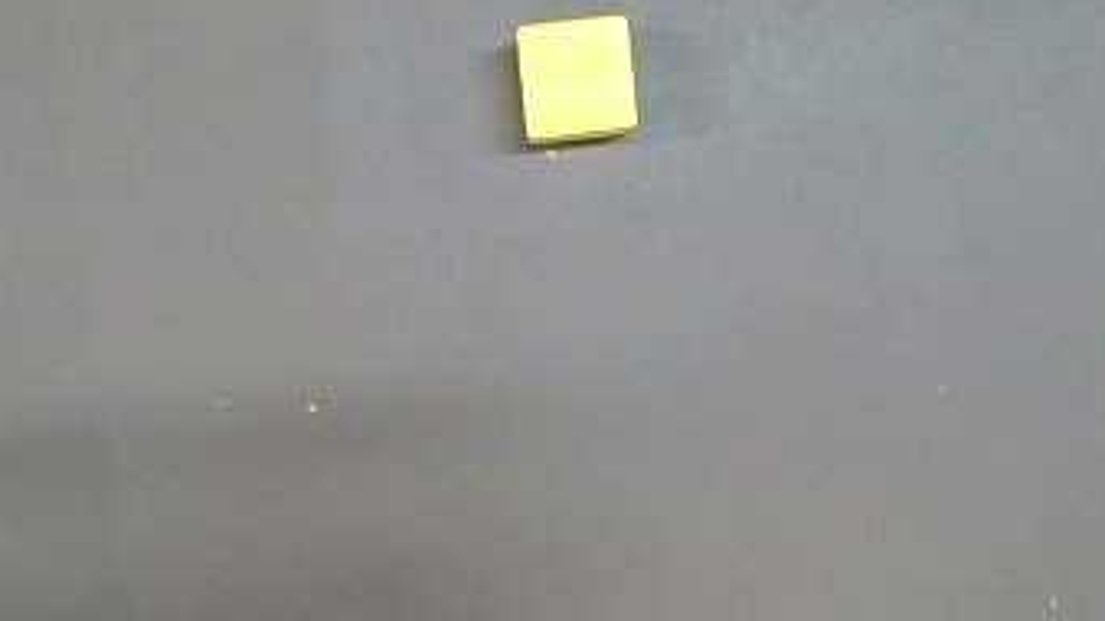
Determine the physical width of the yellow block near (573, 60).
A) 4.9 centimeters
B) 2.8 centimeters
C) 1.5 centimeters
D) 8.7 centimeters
A)
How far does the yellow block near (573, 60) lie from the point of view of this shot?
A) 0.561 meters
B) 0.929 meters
A)
